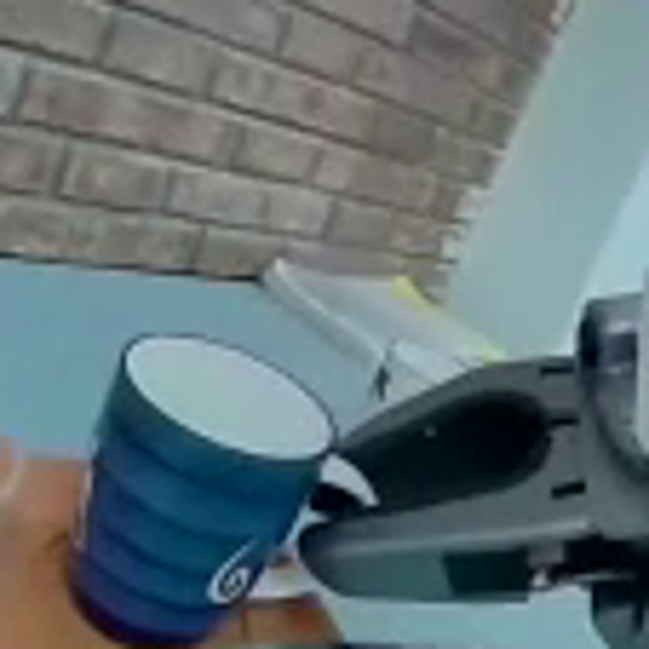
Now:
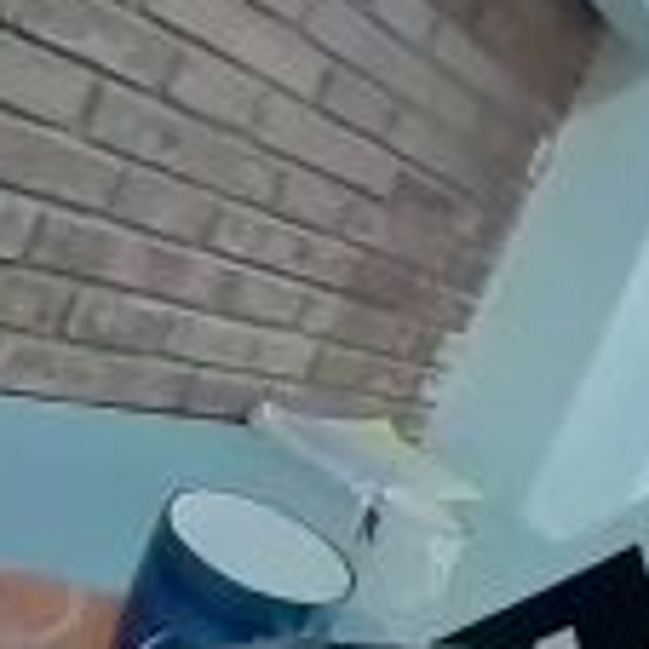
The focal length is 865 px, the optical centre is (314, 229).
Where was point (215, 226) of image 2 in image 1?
[217, 76]
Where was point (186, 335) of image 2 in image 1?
[192, 192]
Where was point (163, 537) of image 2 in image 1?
[120, 389]
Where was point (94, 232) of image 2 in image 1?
[86, 85]
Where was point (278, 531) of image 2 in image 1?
[256, 382]
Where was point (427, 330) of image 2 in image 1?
[448, 184]
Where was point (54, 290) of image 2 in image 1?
[47, 147]
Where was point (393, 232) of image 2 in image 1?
[410, 80]
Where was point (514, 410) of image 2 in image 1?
[538, 267]
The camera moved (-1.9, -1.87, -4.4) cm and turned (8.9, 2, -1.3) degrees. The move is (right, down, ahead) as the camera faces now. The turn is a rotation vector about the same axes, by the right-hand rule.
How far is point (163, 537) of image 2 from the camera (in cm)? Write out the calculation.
Match in image 1: (120, 389)
Lens distortion: too large to triangulate
Depth by eye ≈ 29.0 cm
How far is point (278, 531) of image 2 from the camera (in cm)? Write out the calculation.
Match in image 1: (256, 382)
Lens distortion: too large to triangulate
Depth by eye ≈ 32.8 cm
